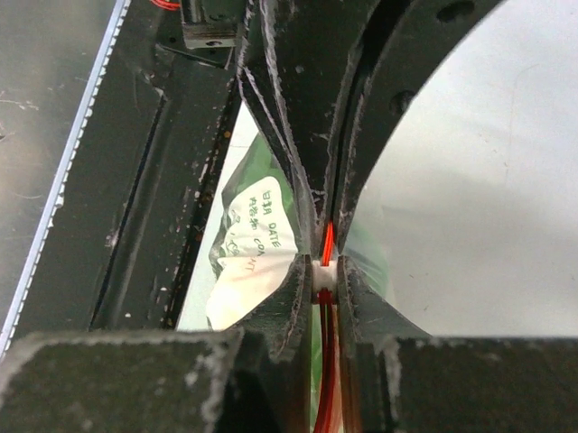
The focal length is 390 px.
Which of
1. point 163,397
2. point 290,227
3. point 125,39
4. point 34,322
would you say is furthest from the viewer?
point 125,39

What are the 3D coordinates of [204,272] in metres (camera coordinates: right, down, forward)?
(-0.081, 0.055, 0.390)

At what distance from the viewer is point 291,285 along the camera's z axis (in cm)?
10.8

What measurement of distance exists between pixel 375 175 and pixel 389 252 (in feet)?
0.277

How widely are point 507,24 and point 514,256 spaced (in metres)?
0.284

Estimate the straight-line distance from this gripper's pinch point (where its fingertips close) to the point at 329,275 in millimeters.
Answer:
11

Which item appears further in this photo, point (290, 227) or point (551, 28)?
point (551, 28)

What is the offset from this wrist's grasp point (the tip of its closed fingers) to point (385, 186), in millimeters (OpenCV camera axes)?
(91, -51, 267)

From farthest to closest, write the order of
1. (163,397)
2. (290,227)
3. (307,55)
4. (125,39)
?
(125,39) > (290,227) > (307,55) > (163,397)

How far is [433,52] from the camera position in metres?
0.090

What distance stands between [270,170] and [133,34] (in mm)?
295

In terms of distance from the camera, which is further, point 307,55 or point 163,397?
point 307,55

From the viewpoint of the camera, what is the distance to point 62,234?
37.6 centimetres

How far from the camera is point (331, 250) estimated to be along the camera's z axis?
0.477 ft

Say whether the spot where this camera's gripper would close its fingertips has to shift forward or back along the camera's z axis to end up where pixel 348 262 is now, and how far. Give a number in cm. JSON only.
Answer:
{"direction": "back", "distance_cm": 2.0}

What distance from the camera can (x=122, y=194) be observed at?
38.4cm

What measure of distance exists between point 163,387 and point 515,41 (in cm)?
55.6

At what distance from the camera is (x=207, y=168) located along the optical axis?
0.398m

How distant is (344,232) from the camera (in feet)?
0.486

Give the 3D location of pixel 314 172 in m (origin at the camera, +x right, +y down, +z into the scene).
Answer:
(0.009, -0.014, 0.124)

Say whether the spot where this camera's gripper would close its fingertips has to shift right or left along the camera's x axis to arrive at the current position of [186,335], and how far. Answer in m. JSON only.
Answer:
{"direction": "left", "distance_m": 0.024}

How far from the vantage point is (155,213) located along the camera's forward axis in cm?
38.8

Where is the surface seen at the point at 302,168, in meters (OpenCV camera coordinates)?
(0.004, -0.015, 0.122)

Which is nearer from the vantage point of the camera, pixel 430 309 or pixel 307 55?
pixel 307 55

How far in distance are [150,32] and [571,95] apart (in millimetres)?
492

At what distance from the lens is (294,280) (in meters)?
0.113

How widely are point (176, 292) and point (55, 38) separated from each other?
272 millimetres
